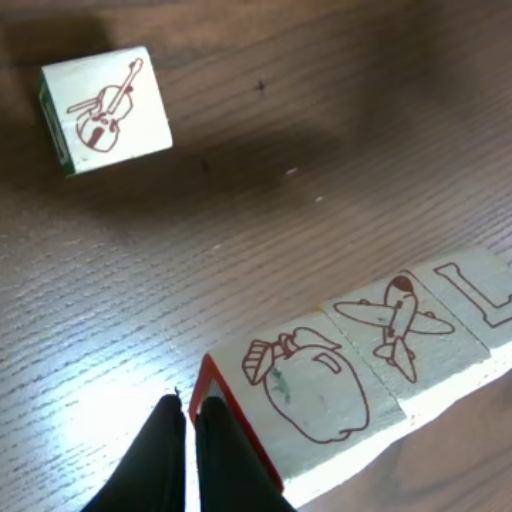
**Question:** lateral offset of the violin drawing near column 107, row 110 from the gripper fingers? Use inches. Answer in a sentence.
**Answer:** The TCP must translate sideways to align with the violin drawing near column 107, row 110, by 0.9 in to the left.

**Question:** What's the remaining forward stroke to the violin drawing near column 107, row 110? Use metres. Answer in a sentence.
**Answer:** For the fingertips to be even with the violin drawing near column 107, row 110, the arm must advance 0.063 m.

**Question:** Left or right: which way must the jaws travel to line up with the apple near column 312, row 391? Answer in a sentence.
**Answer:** Compared with the jaws, the apple near column 312, row 391 is off to the right.

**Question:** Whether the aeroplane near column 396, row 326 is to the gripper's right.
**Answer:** Yes.

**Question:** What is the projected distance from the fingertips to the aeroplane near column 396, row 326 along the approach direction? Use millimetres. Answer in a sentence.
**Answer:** Counting only the direction the gripper points, the aeroplane near column 396, row 326 is ahead of the jaw tips by 14 mm.

